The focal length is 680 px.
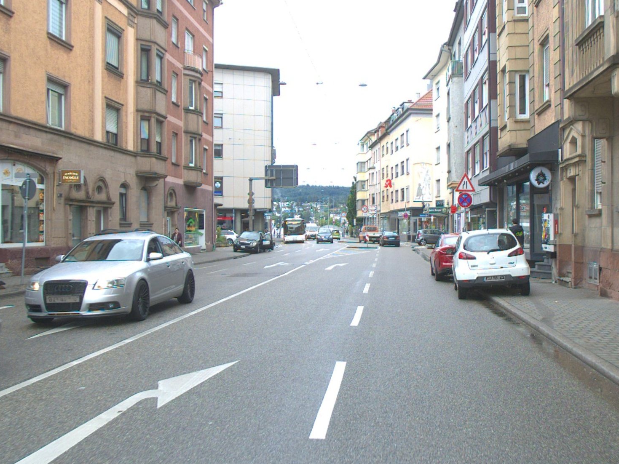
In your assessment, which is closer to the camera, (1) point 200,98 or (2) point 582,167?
(2) point 582,167

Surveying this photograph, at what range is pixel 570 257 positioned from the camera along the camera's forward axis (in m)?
18.2

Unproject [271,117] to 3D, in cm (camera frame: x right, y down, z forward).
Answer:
(-407, -1186, 7410)

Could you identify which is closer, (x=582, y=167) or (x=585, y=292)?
(x=585, y=292)

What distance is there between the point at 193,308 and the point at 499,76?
16.1m

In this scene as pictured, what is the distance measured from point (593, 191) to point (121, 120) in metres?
21.9

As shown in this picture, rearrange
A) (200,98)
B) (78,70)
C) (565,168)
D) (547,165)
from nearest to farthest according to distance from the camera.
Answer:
(565,168), (547,165), (78,70), (200,98)

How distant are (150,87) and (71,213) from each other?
932 cm

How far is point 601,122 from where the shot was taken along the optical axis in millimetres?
13827

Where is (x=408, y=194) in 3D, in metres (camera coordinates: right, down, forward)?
(11.41, -4.11, 77.77)

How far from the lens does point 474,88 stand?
117ft

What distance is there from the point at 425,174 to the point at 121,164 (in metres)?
50.4

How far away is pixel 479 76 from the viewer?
33.3 metres

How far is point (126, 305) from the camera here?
11081 mm

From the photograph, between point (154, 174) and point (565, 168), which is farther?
point (154, 174)

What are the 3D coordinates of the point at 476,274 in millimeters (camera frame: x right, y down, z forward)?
(3802, 930, 15363)

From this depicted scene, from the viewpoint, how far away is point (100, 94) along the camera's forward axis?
28.9m

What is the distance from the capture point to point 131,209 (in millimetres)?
32449

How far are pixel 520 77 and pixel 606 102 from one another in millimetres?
9499

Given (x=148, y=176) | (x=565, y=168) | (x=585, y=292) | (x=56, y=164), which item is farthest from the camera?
(x=148, y=176)

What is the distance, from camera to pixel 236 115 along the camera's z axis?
72208 millimetres

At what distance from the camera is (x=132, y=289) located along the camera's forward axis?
11.2 metres

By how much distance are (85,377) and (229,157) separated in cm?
6581
